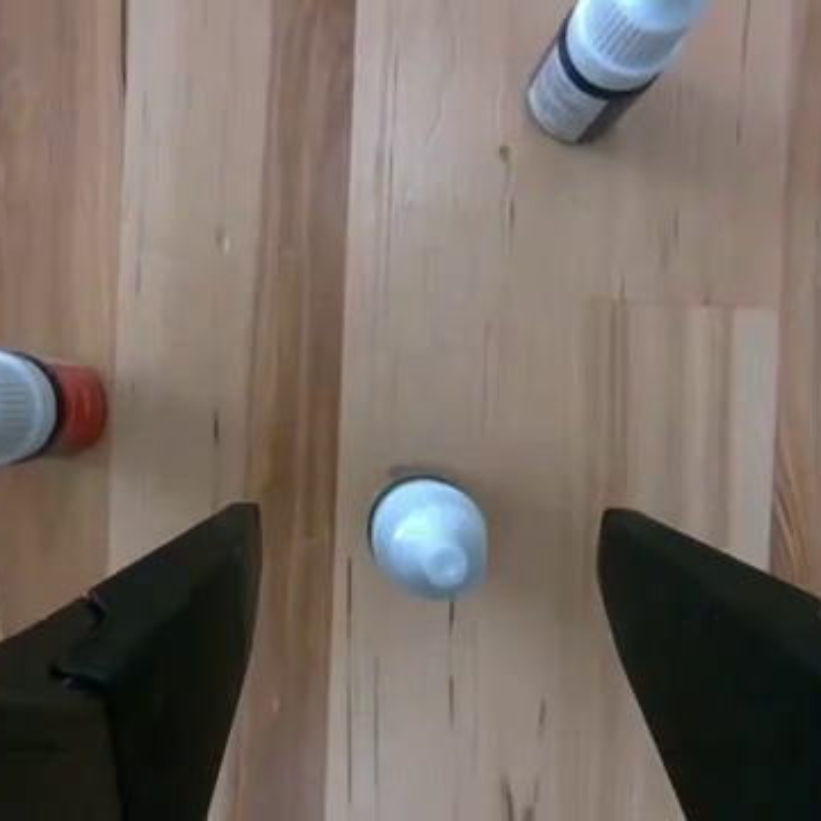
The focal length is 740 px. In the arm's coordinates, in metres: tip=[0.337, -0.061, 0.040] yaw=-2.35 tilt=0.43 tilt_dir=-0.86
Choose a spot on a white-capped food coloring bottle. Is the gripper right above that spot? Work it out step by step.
White-capped food coloring bottle: at (427, 541)
Going straight down, the gripper lands at: (445, 545)
Offset right in the image ≈ -0.004 m
Offset up in the image ≈ 0.001 m
Image right, in the arm's axes = (cos(yaw), sin(yaw)) = (cos(-2.35), sin(-2.35)) = (-0.703, -0.711)
Image up, in the arm's axes = (-sin(yaw), cos(yaw)) = (0.711, -0.703)
Move = offset right × image right + offset up × image up = -0.004 × (-0.703, -0.711) + 0.001 × (0.711, -0.703) = (0.004, 0.002) m
Target = tip + move = (0.337, -0.061) + (0.004, 0.002) = (0.341, -0.059) m
Distance to move = √(0.004² + 0.002²) = 0.004 m
Lined up (within 0.02 m)? 0.004 < 0.02, so yes
